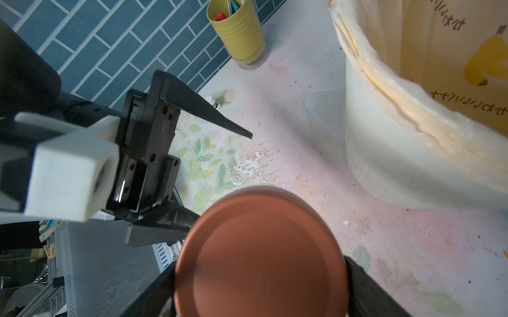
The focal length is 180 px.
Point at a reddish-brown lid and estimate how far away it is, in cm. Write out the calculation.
Position in the image: (260, 263)
Endpoints: (181, 251), (340, 251)
Apparent size = 340 - 181 = 159 px
Physical size ~ 6.9 cm
Distance = focal length * physical size / apparent size = 180 * 6.9 / 159 = 7.8 cm
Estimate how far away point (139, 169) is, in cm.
14.9
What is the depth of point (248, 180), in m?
0.46
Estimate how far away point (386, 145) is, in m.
0.16
